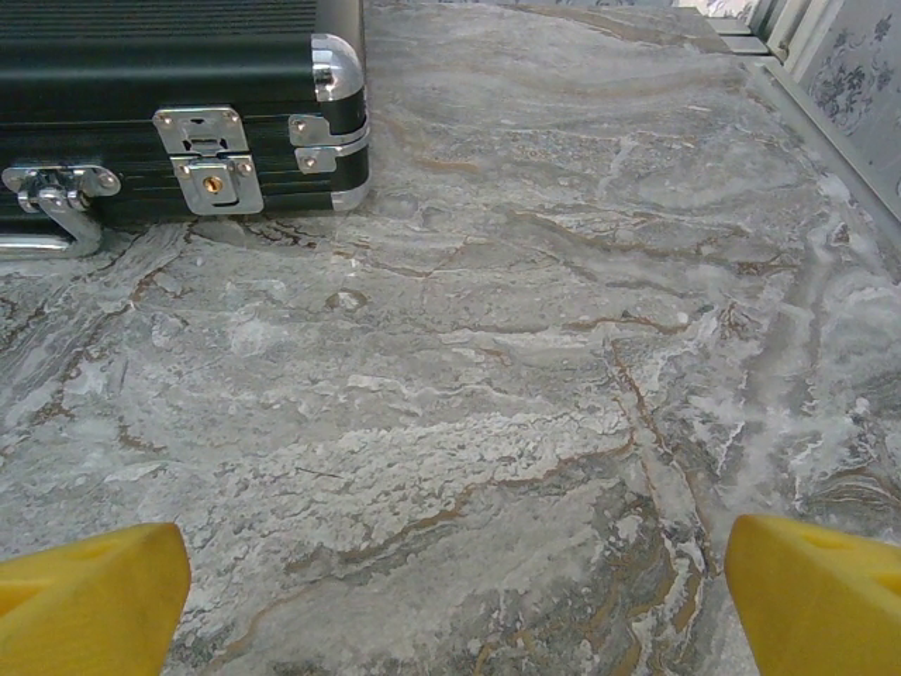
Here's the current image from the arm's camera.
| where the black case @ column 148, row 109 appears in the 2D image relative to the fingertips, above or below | above |
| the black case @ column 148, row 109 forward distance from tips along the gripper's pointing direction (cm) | 11.6 |
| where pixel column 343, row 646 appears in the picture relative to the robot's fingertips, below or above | below |
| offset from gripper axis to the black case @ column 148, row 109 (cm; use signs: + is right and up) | [-9.6, 6.4] |
